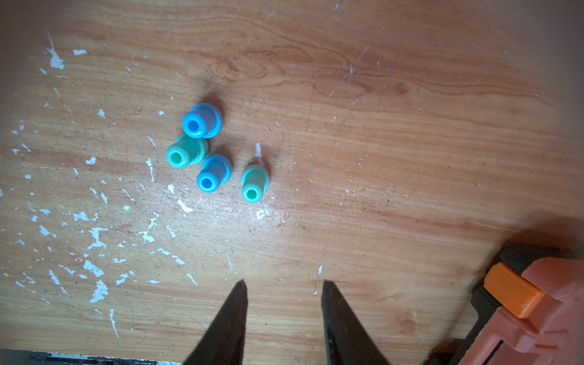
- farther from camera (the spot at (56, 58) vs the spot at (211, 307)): The spot at (211, 307)
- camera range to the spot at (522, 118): 184 millimetres
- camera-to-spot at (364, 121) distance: 181 millimetres
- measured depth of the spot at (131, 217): 208 millimetres
